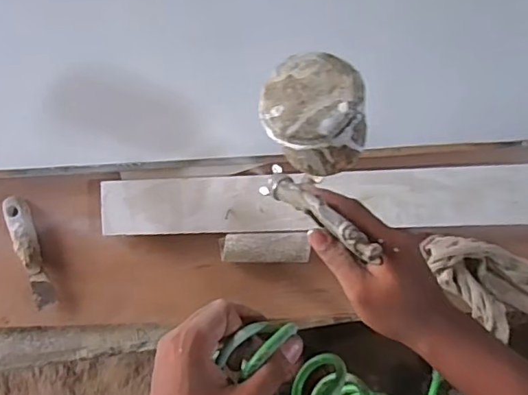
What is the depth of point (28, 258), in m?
0.667
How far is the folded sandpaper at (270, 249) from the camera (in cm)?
63.8
